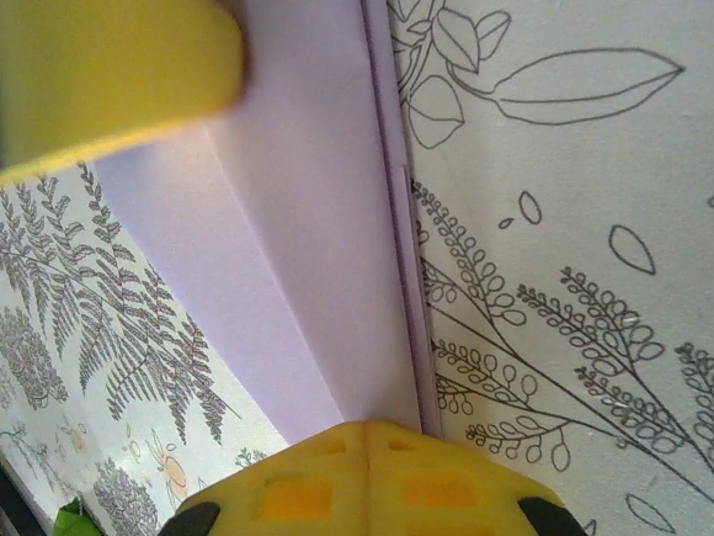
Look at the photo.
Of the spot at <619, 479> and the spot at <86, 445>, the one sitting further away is the spot at <86, 445>.
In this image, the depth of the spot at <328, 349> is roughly 9.0 centimetres.
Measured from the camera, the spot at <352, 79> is 7.2 centimetres away.
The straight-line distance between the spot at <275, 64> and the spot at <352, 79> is 1.5 centimetres.
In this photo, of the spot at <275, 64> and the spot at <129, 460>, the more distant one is the spot at <129, 460>.
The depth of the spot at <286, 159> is 8.2 centimetres.
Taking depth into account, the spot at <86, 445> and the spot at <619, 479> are 20.5 centimetres apart.
